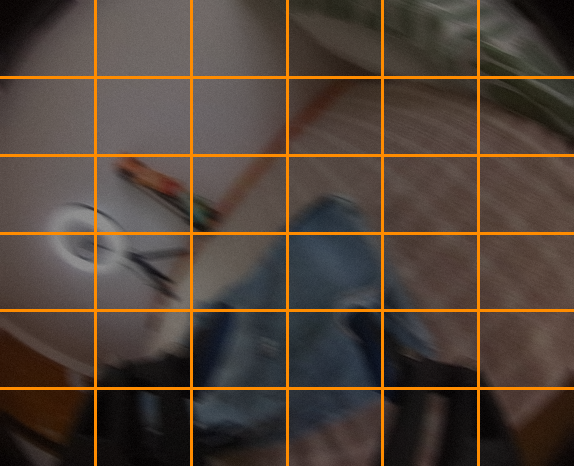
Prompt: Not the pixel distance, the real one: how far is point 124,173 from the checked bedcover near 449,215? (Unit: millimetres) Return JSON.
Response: {"result_mm": 623}

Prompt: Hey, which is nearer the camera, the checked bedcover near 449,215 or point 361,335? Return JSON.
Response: {"result": "point 361,335"}

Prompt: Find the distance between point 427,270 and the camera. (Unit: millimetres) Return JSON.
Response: {"result_mm": 150}

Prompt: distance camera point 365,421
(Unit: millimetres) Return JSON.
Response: {"result_mm": 118}

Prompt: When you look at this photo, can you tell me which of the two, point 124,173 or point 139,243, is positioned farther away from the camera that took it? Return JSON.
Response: {"result": "point 139,243"}

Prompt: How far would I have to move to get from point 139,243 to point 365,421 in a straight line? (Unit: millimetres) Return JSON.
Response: {"result_mm": 743}

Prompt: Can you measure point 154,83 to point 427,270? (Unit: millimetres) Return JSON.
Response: {"result_mm": 619}

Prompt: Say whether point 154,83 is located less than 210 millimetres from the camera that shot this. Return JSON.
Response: {"result": false}

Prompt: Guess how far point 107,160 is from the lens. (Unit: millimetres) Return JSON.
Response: {"result_mm": 431}

